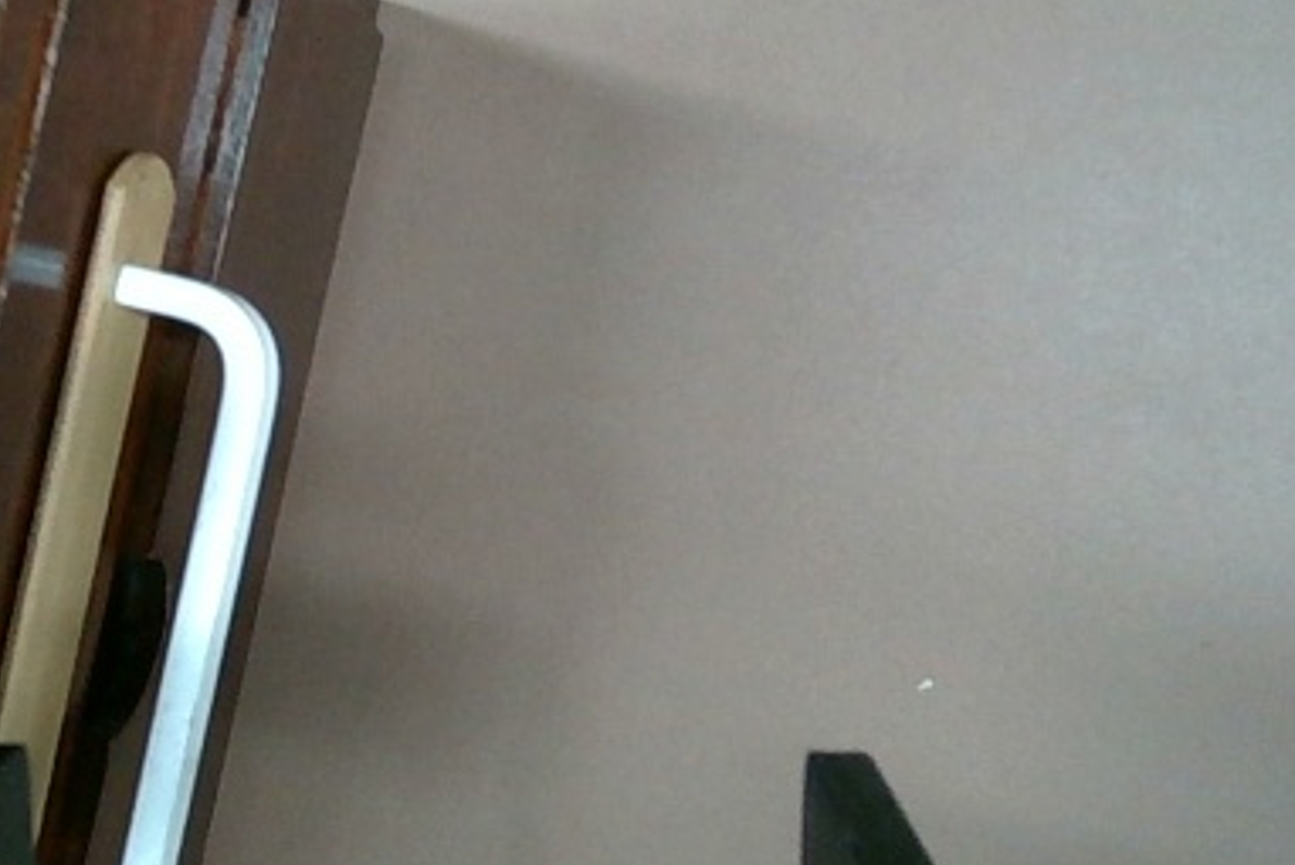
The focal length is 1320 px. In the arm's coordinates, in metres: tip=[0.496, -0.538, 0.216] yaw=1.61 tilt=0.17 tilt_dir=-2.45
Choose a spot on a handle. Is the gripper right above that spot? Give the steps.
Handle: pixel (205, 581)
Going straight down, the gripper lands at: (547, 571)
Gap right in the image ≈ -0.050 m
Gap up in the image ≈ 0.020 m
Image right, in the arm's axes = (cos(yaw), sin(yaw)) = (cos(1.61), sin(1.61)) = (-0.039, 0.999)
Image up, in the arm's axes = (-sin(yaw), cos(yaw)) = (-0.999, -0.039)
Move = gap right * image right + gap up * image up = -0.050 * (-0.039, 0.999) + 0.020 * (-0.999, -0.039) = (-0.018, -0.051) m
Target = tip + move = (0.496, -0.538) + (-0.018, -0.051) = (0.478, -0.589) m
Length of the move = sqrt((-0.018)^2 + (-0.051)^2) = 0.054 m
Lined up (within 0.02 m)? 0.054 >= 0.02, so no
